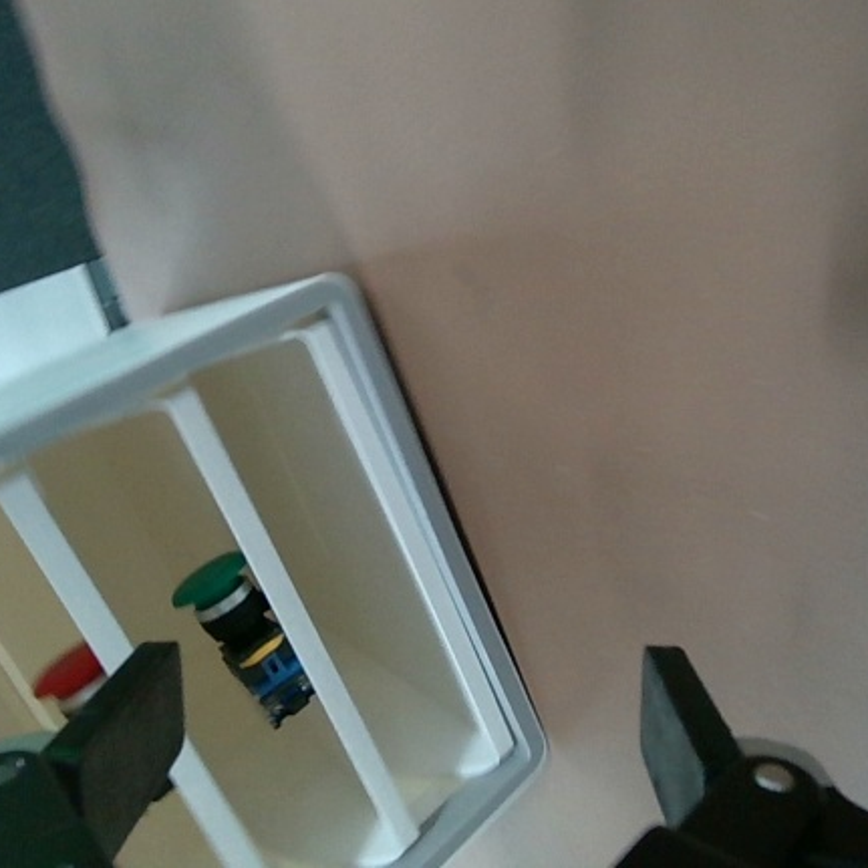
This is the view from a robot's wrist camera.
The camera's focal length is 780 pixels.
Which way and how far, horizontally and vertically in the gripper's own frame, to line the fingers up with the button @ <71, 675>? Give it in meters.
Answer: To center the button @ <71, 675> on the tool axis, the gripper moves 0.168 meters left and 0.083 meters down.
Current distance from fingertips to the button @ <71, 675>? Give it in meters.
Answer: The fingertips are 0.261 meters from the button @ <71, 675>.
